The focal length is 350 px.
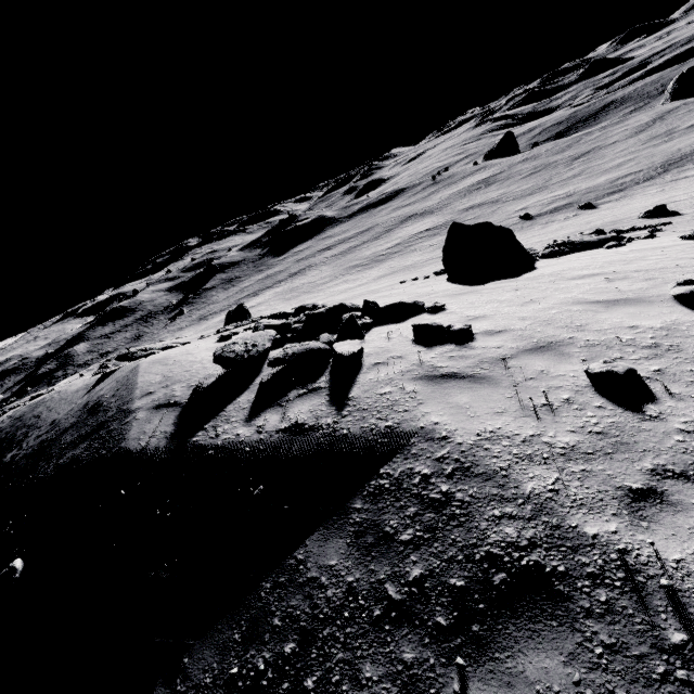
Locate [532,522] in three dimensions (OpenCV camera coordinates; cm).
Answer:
(165, 155, 308)

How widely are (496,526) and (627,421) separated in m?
2.00

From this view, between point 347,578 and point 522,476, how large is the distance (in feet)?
6.52

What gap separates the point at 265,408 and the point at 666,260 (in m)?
10.8

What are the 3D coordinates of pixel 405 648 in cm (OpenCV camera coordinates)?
(46, 241, 277)

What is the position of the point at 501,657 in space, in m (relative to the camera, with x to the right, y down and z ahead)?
(1.11, 2.23, 2.49)

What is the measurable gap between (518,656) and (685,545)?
150cm

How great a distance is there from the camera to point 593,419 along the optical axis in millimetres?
3939

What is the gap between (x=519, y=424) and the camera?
13.5 feet

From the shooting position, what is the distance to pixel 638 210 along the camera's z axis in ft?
83.5

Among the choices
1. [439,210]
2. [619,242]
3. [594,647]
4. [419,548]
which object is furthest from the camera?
[439,210]

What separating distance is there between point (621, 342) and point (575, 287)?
3597 millimetres

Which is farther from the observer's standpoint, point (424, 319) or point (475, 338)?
point (424, 319)

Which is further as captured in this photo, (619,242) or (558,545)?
(619,242)

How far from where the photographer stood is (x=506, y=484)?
3.44m

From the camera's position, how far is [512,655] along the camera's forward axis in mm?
2477

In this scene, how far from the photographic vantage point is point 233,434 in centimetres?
563

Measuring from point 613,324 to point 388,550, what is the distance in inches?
216

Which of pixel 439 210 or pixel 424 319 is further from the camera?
pixel 439 210

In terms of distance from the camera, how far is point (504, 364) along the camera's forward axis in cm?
548

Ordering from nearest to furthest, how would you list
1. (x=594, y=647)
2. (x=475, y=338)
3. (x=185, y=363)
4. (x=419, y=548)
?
1. (x=594, y=647)
2. (x=419, y=548)
3. (x=475, y=338)
4. (x=185, y=363)

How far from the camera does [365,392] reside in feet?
18.4

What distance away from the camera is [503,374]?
5203 mm
